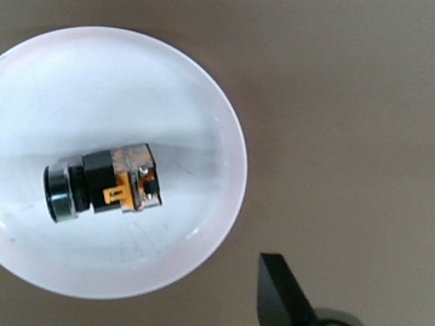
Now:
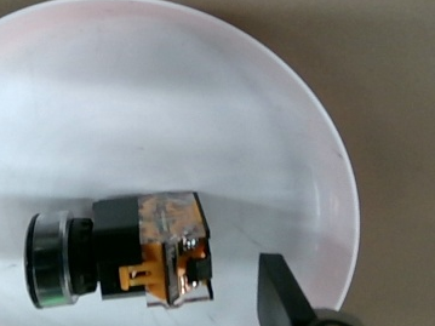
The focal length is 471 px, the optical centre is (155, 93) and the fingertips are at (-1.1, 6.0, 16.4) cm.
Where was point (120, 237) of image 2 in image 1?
[102, 172]
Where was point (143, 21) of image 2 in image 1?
[105, 39]
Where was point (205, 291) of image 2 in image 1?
[156, 200]
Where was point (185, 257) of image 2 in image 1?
[142, 181]
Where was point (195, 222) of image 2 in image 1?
[147, 159]
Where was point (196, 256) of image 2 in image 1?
[149, 179]
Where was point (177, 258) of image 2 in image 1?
[137, 181]
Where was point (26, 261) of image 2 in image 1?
[46, 193]
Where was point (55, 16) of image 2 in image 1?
[47, 41]
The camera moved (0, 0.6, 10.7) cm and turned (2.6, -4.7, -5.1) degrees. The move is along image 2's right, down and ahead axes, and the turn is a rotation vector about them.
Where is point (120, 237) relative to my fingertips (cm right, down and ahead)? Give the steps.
Match in image 1: (102, 172)
Lens distortion: small
Without the rotation = (102, 172) rotated by (-2.6, 4.7, 5.1) degrees = (133, 190)
Shift in y = 190 - 237 = -47 px
Pixels from centre = 190 - 93 = 97 px
Depth = (focal length * move down - pixels from centre * move ahead) / shift = (471 * 0.6 - 97 * 10.7) / (-47) = (282.6 - 1037.9) / (-47) = -755.3 / (-47) = 16.1 cm
Right of the camera = (x - centre x) * depth / focal length = (120 - 155) * 16.1 / 471 = -1.2 cm
Down from the camera = (y - centre y) * depth / focal length = (237 - 93) * 16.1 / 471 = 4.9 cm
From the fingertips = (right, down, depth) - fingertips = (-1.2, 4.9, 16.1) - (-1.1, 6.0, 16.4) = (-0.1, -1.1, -0.3) cm
Between the fingers? maybe
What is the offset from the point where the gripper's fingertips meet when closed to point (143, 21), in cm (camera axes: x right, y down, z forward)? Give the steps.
Match in image 1: (105, 39)
Lens distortion: small
Without the rotation = (105, 39) rotated by (-2.6, 4.7, 5.1) degrees = (148, 58)
Shift in y = 58 - 21 = 37 px
Pixels from centre = 58 - 93 = -35 px
Depth = (focal length * move down - pixels from centre * move ahead) / shift = (471 * 0.6 - (-35) * 10.7) / 37 = (282.6 - (-374.5)) / 37 = 657.1 / 37 = 17.8 cm
Right of the camera = (x - centre x) * depth / focal length = (143 - 155) * 17.8 / 471 = -0.5 cm
Down from the camera = (y - centre y) * depth / focal length = (21 - 93) * 17.8 / 471 = -2.7 cm
From the fingertips = (right, down, depth) - fingertips = (-0.5, -2.7, 17.8) - (-1.1, 6.0, 16.4) = (0.6, -8.7, 1.4) cm
Between the fingers? no
